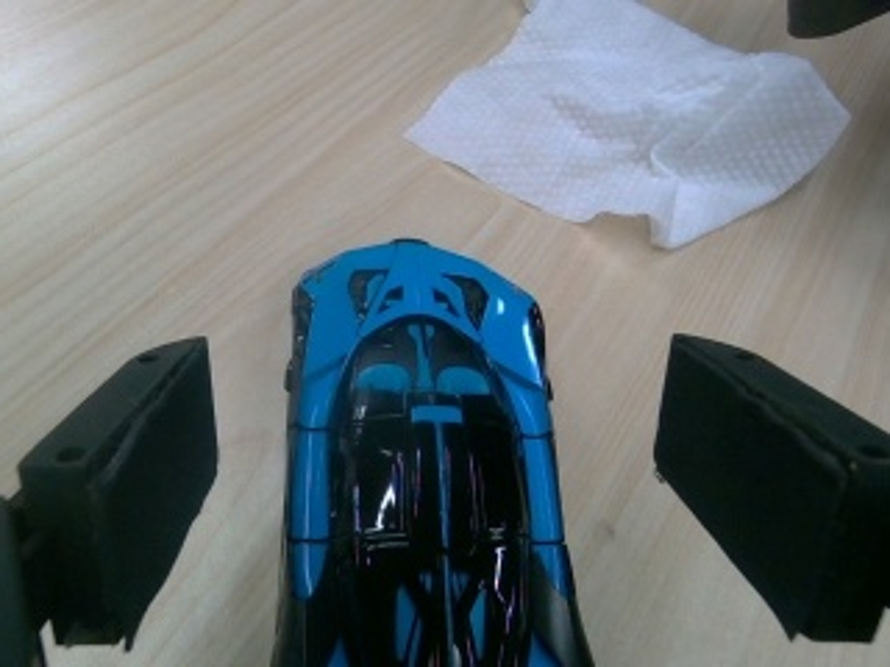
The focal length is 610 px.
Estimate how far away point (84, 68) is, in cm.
21.6
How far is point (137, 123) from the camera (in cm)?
20.7
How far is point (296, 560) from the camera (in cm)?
12.5
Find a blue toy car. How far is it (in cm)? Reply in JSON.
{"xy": [429, 582], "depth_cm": 11.9}
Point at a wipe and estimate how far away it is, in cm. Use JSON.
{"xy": [618, 118], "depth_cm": 21.4}
